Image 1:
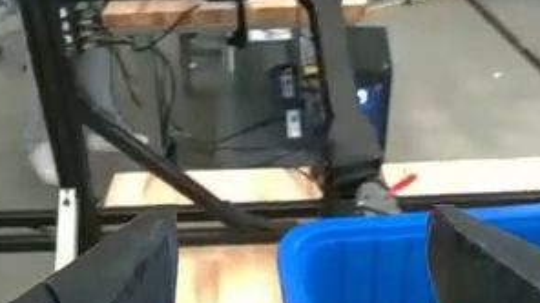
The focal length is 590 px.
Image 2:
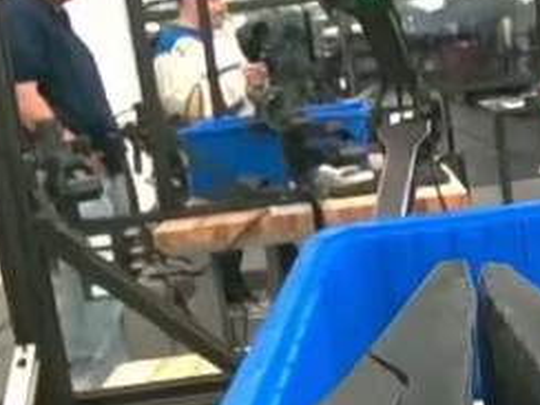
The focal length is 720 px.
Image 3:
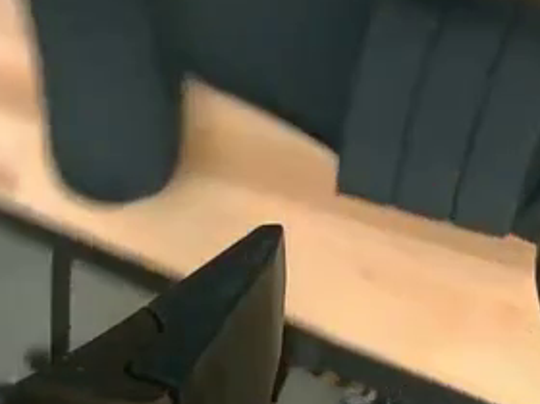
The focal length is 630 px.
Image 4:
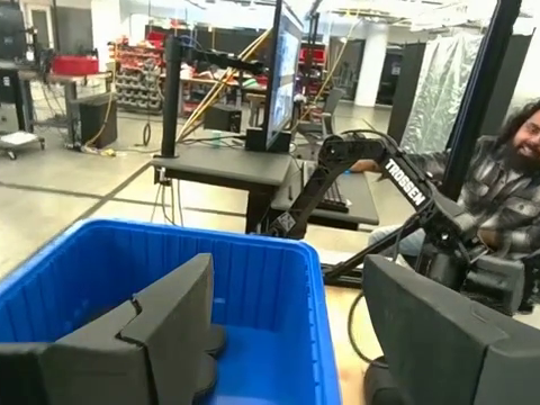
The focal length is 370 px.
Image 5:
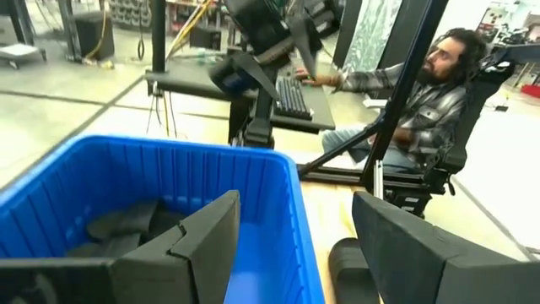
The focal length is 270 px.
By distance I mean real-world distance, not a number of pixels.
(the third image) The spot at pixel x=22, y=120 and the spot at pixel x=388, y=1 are 0.9 feet apart.
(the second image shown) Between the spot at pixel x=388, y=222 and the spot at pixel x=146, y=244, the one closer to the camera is the spot at pixel x=388, y=222.
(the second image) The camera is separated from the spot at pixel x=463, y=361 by 0.2 feet.
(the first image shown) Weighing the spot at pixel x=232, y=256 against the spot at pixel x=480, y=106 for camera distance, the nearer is the spot at pixel x=232, y=256.
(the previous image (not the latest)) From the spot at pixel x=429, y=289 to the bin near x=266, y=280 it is 1.8 feet.
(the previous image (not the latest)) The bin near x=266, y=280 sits 2.1 feet from the camera.
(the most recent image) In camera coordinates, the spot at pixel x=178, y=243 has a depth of 0.2 feet.
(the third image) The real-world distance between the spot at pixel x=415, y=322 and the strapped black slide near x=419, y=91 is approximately 0.4 feet.
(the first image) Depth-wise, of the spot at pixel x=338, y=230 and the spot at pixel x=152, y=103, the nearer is the spot at pixel x=338, y=230.
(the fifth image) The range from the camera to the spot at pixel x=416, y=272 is 0.2 feet.
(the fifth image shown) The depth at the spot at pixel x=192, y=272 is 0.2 feet.
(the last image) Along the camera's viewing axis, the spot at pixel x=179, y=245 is 0.2 feet out.
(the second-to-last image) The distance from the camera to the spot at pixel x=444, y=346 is 0.2 feet.
